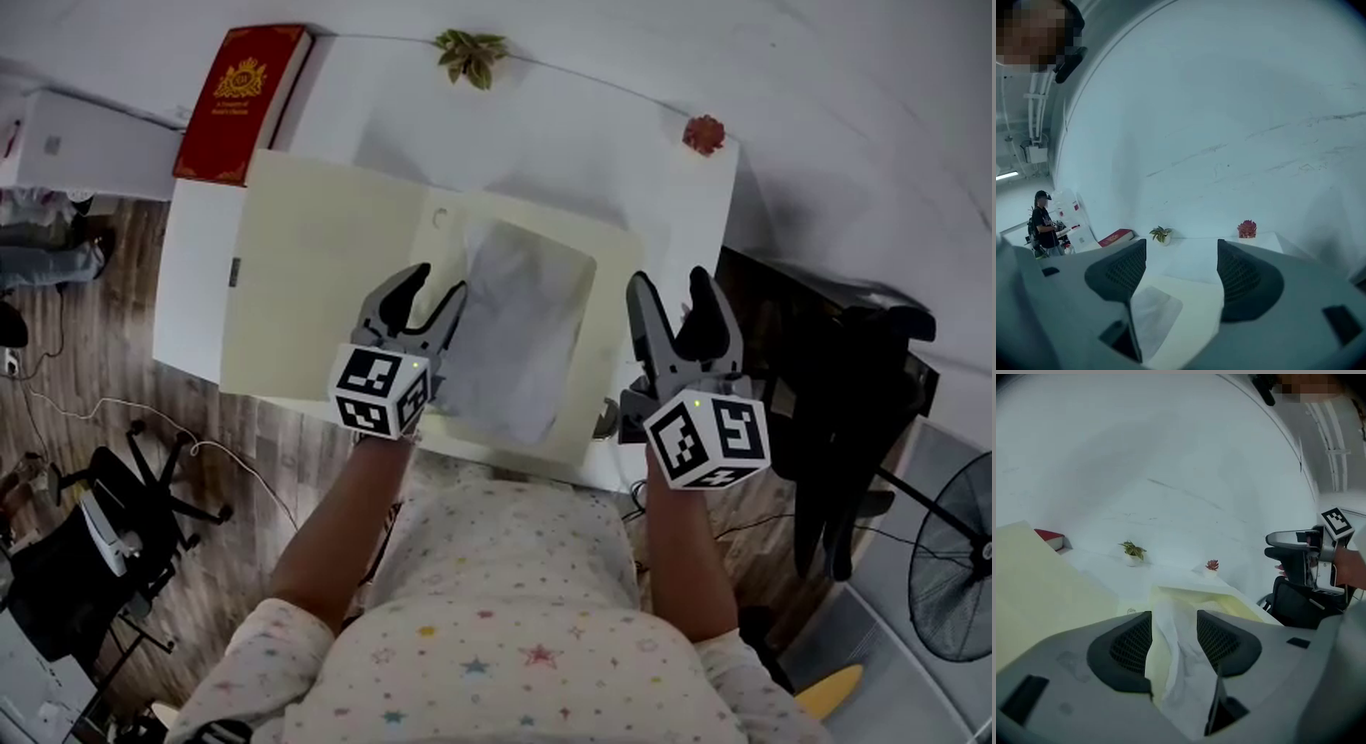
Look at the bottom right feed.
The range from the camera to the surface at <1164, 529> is 39.7 cm.
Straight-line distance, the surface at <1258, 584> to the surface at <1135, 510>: 93.5 cm.
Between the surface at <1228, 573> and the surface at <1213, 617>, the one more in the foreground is the surface at <1213, 617>.
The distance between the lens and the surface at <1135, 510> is 33.8 cm.
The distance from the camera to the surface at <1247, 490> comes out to 46.6 cm.
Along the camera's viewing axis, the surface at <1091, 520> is 29.2 cm out.
